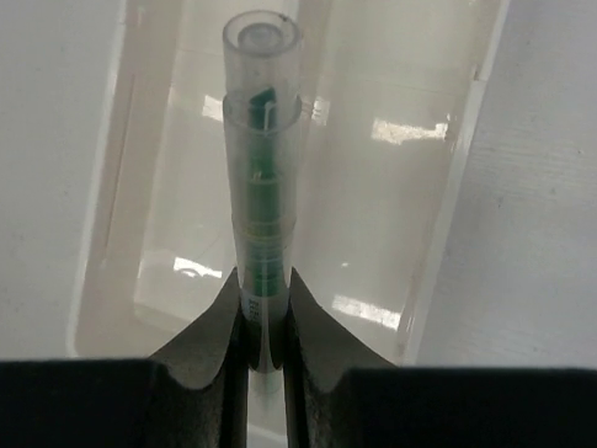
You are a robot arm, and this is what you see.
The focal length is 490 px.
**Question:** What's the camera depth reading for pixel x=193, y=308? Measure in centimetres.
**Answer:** 32.5 centimetres

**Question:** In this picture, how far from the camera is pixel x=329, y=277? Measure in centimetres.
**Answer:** 30.0 centimetres

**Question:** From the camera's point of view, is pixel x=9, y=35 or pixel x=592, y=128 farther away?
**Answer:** pixel x=9, y=35

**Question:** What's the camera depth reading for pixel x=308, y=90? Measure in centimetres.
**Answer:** 28.0 centimetres

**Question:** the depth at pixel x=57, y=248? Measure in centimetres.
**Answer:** 34.9 centimetres

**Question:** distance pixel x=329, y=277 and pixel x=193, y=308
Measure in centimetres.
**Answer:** 9.5 centimetres

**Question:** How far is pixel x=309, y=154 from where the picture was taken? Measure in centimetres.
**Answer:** 29.3 centimetres

